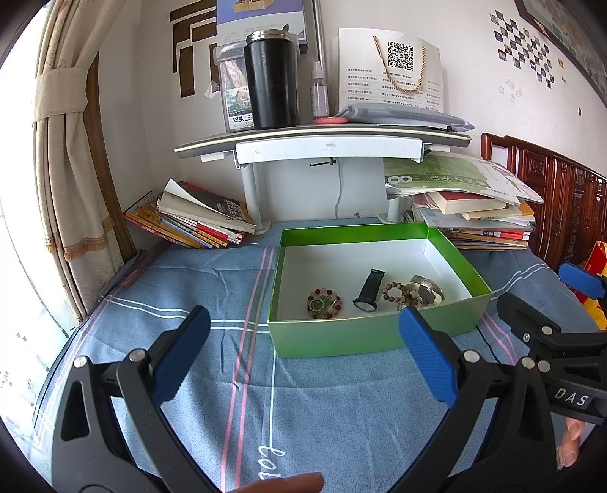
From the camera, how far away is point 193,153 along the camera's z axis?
292 millimetres

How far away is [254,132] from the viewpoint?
281 millimetres

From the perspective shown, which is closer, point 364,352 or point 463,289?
point 364,352

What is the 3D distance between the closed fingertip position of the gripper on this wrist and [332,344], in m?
0.142

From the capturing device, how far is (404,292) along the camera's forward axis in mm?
304

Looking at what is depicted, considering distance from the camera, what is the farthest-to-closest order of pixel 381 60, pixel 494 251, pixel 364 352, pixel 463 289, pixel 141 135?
pixel 141 135 → pixel 494 251 → pixel 381 60 → pixel 463 289 → pixel 364 352

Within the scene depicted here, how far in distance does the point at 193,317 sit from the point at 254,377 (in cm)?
19.2

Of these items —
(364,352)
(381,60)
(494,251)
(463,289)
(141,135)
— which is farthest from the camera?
(141,135)

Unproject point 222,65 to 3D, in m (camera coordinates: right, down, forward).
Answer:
(-0.142, -0.306, 0.305)

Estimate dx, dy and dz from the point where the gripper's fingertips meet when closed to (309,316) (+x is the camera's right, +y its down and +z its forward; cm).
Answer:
(0.9, 7.1, 18.6)

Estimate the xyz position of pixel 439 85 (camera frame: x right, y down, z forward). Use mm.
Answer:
(297, -338, 359)

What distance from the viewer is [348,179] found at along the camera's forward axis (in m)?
0.583

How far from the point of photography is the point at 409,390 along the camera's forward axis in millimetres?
202

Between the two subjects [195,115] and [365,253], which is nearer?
[365,253]

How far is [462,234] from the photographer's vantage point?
41.0 cm

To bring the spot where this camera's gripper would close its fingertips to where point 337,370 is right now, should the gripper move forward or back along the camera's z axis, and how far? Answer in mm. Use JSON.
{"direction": "forward", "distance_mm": 110}

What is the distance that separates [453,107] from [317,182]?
0.453 metres

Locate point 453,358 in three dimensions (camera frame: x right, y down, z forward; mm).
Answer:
(55, 43, 64)

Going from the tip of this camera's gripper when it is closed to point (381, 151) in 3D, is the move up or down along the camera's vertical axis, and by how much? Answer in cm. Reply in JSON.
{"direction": "up", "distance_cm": 14.9}

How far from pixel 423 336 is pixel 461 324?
0.747ft

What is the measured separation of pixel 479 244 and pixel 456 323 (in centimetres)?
25.3

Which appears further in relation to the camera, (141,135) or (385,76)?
(141,135)

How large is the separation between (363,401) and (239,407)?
135 mm

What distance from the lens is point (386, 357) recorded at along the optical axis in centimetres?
24.7

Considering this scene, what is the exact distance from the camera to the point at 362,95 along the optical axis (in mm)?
380

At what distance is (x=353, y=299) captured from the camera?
0.339 meters

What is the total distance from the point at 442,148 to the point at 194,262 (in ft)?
1.655
